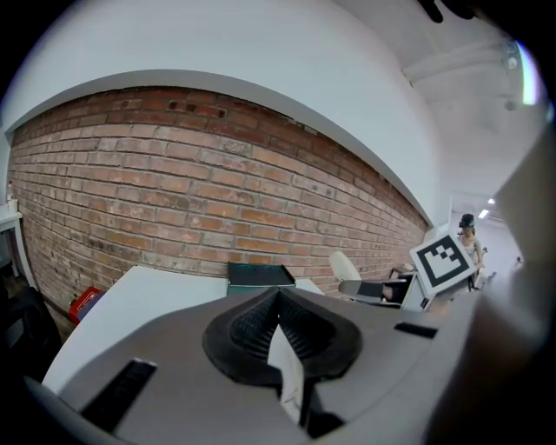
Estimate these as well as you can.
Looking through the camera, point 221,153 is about 0.414 metres away.
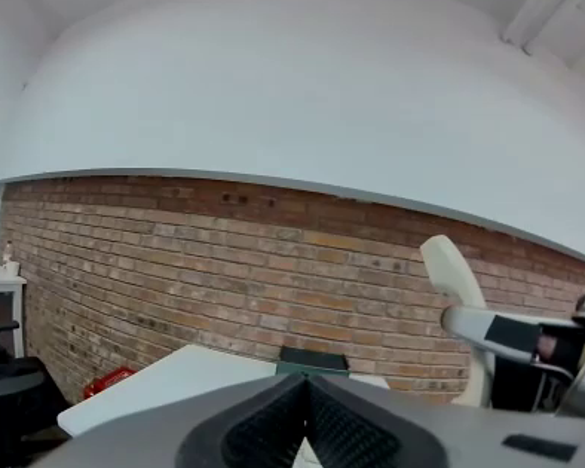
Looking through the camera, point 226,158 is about 0.816 metres away.
